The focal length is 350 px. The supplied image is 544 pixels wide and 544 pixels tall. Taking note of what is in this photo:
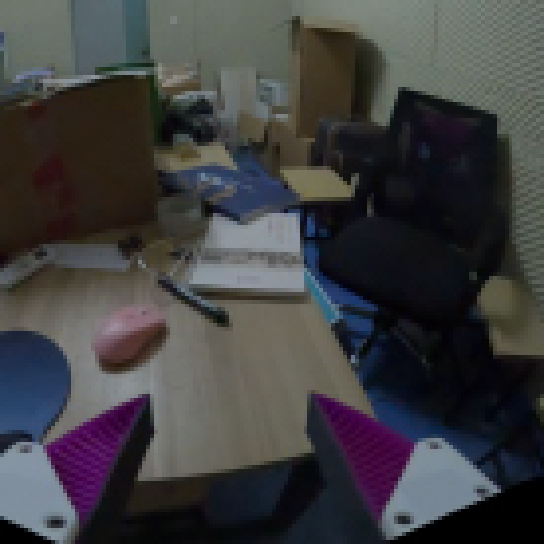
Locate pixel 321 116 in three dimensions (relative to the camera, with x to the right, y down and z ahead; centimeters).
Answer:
(35.3, -102.0, 210.8)

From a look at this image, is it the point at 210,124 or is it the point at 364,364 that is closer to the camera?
the point at 210,124

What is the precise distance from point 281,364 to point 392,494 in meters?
0.354

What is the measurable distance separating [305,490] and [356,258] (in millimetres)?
756

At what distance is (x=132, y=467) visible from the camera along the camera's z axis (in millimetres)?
111

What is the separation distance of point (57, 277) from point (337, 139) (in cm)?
163.3

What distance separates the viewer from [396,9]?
1489 millimetres

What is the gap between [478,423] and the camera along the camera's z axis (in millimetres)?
1088

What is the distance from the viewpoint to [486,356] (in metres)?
1.300

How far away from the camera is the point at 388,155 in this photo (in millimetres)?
1305

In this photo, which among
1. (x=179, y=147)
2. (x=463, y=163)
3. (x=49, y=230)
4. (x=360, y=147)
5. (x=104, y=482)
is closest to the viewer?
(x=104, y=482)

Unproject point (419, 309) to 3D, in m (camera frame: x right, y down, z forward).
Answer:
(0.445, 0.110, 0.960)

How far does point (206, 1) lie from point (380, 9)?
223.5 cm

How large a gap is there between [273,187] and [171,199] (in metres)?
0.267

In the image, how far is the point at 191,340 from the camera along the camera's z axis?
447 mm

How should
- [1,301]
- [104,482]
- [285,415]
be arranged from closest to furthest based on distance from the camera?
[104,482] < [285,415] < [1,301]

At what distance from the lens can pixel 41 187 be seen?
55.2cm

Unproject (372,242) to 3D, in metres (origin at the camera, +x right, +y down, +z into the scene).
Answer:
(0.365, -0.104, 1.205)

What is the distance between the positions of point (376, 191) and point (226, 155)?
2.181 feet

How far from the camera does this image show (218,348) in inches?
17.34

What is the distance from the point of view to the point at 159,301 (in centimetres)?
50.7

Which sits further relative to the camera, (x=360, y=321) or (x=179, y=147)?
(x=360, y=321)
